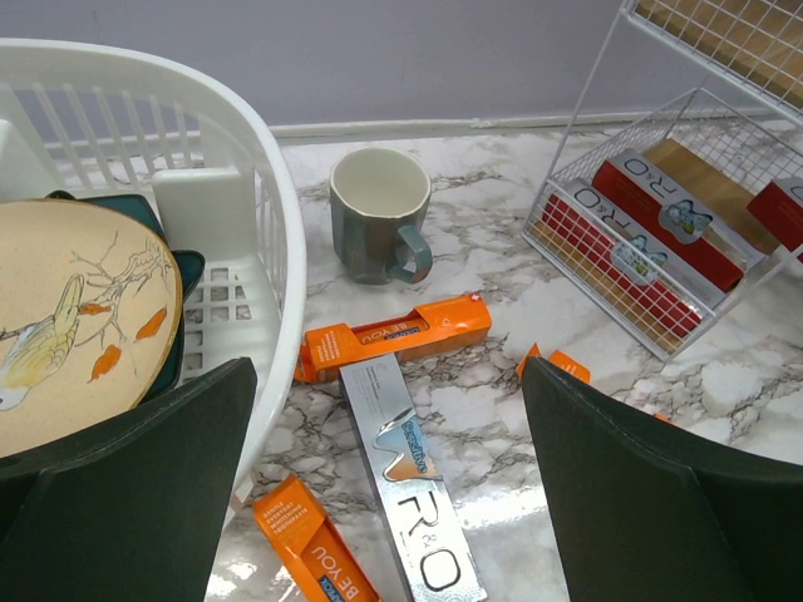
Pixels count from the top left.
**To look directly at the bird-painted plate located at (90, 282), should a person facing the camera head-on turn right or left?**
right

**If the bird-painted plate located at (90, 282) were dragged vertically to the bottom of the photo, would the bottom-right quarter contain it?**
no

